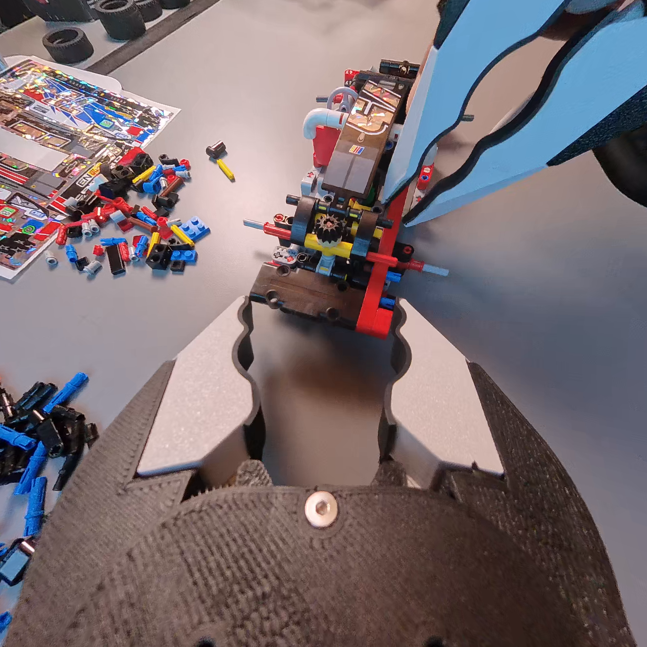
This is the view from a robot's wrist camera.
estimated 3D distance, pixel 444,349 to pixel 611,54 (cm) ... 11.0
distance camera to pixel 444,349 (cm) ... 9.6
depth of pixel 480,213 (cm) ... 20.4
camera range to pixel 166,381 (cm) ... 8.2
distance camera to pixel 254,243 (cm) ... 19.6
